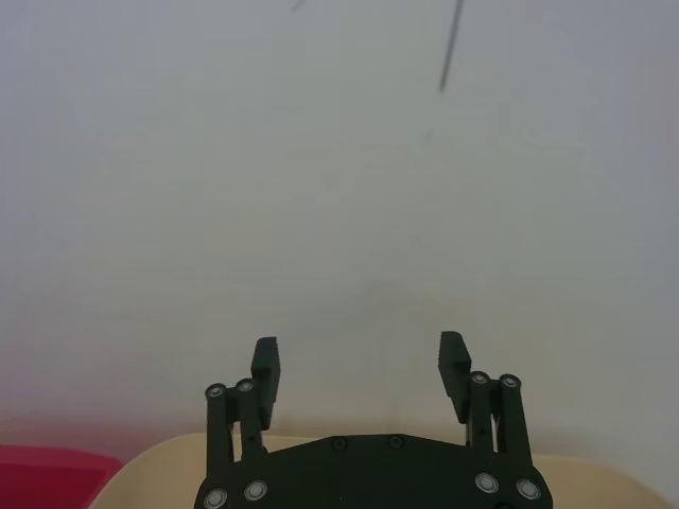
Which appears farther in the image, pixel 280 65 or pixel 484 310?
pixel 484 310

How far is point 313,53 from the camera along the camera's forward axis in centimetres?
20.0

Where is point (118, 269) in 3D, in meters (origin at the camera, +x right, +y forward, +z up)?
(-0.158, 0.293, -0.011)

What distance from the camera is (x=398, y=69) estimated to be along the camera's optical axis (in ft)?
0.638

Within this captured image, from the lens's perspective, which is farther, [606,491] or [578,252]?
[606,491]

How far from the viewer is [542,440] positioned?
0.273 meters

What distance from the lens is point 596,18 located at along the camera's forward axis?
16.7 centimetres

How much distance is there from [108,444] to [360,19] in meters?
0.393

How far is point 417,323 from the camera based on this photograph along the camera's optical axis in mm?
266

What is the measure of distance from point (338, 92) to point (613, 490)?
293mm

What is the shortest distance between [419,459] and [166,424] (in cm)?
31.6

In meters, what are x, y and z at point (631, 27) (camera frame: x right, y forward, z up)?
(0.117, 0.166, 0.092)

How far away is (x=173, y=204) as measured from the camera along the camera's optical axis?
0.265m

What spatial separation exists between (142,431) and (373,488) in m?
0.335

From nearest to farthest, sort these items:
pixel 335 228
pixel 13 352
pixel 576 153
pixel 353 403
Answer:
pixel 576 153 < pixel 335 228 < pixel 353 403 < pixel 13 352

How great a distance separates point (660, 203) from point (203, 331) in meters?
0.285

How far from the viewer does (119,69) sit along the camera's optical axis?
0.750ft

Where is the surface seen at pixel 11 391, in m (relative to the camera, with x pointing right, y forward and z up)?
(-0.300, 0.375, -0.125)

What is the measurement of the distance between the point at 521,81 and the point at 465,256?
0.094 meters

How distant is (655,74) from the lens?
172 mm

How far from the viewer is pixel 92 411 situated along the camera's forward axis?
1.191ft

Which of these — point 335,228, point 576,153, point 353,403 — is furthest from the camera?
point 353,403

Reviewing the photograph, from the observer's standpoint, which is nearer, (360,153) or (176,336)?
(360,153)
